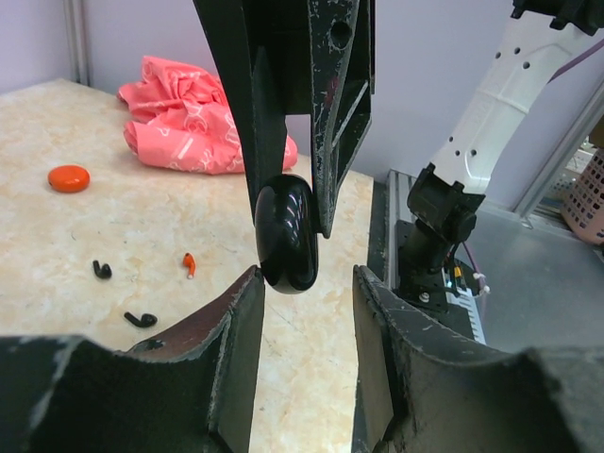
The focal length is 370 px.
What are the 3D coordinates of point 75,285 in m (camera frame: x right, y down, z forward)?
(-0.242, 0.061, 0.382)

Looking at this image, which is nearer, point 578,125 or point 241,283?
point 241,283

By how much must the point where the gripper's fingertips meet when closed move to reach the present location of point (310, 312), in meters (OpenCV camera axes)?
(0.003, 0.082, 0.286)

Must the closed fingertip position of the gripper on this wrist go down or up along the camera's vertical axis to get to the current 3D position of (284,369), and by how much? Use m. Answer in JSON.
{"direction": "down", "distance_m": 0.123}

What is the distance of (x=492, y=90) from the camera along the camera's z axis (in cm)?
40.8

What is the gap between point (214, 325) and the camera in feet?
0.285

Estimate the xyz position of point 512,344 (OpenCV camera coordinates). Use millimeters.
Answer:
(268, 153, 475)

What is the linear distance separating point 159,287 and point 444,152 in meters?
0.376

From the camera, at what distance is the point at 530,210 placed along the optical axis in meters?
0.793

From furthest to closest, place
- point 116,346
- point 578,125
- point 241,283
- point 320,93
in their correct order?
point 578,125, point 116,346, point 320,93, point 241,283

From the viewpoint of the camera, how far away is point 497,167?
76.9cm

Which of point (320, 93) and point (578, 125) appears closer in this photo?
point (320, 93)

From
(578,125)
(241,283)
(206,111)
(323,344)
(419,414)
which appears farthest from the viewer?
(578,125)

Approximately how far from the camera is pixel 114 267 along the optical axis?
415 mm

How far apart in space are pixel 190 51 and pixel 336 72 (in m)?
0.742

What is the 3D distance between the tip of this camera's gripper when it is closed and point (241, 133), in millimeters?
65

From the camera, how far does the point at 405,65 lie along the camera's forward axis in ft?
2.298

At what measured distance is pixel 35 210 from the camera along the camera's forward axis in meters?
0.452

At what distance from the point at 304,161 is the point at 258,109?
0.606m

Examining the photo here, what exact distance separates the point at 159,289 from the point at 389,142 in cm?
56.9

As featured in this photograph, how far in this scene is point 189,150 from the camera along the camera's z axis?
583 millimetres

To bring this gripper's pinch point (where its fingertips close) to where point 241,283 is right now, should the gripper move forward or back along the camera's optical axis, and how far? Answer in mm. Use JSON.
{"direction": "back", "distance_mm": 28}

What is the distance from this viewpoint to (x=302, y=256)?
135mm

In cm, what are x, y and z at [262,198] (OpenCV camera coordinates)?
(-1.7, -1.1, 14.3)

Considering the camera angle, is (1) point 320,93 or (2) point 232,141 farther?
(2) point 232,141

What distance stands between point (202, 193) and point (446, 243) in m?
0.366

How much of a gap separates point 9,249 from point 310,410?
1.186 ft
